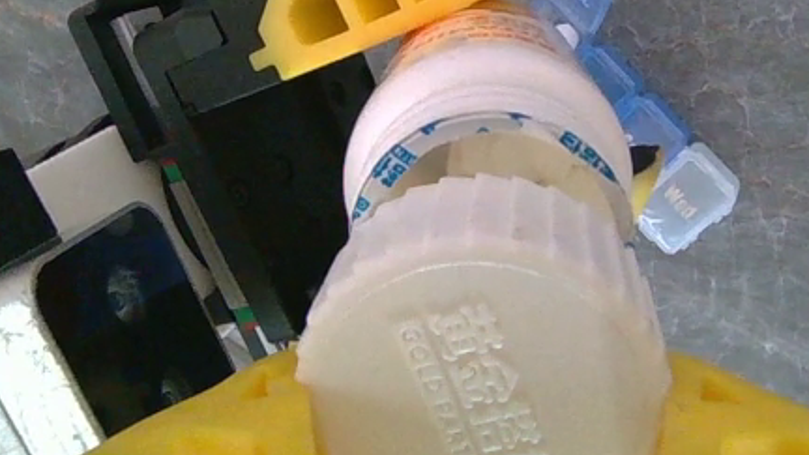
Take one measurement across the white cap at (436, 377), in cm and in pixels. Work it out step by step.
Actual size ~ 3.7 cm
Edges: (317, 421), (650, 300)
Size in pixels = sqrt((650 - 317)**2 + (421 - 300)**2) = 354 px
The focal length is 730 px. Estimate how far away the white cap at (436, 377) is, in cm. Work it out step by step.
Depth = focal length * actual size / size in pixels = 730 * 3.7 / 354 = 7.6 cm
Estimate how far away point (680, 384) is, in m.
0.082
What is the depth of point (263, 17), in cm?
13.9
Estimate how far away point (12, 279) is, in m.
0.093
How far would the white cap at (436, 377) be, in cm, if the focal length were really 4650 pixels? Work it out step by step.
Depth = focal length * actual size / size in pixels = 4650 * 3.7 / 354 = 48.6 cm
